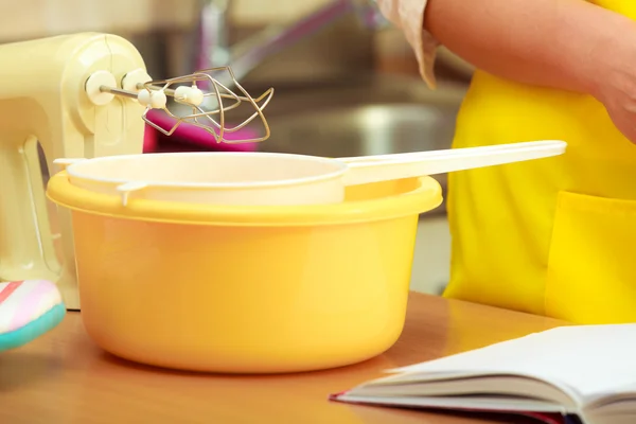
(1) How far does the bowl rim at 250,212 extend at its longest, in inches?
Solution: Around 10.3 inches, longest side.
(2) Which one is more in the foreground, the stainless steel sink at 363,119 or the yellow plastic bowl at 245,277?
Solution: That's the yellow plastic bowl.
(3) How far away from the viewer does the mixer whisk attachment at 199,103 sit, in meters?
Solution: 1.133 meters from the camera.
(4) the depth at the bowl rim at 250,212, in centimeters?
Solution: The bowl rim at 250,212 sits about 97.8 centimeters away.
